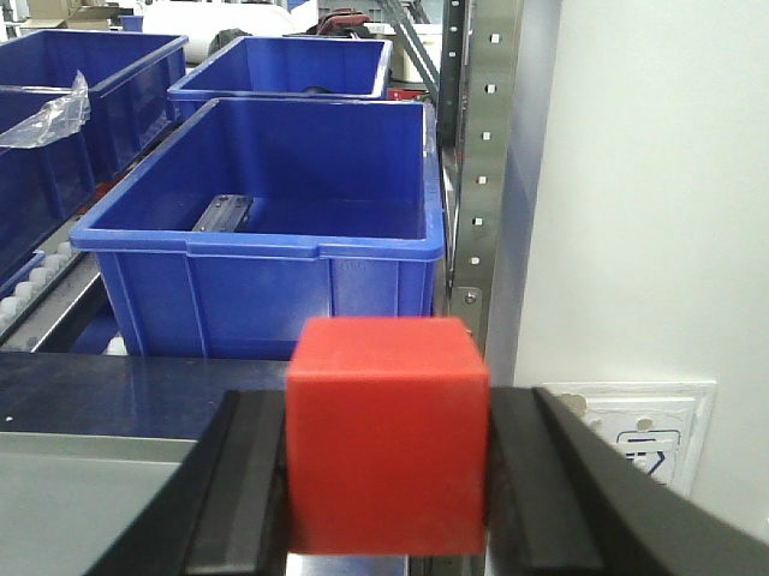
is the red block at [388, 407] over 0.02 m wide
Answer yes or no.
yes
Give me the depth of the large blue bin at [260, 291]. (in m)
0.568 m
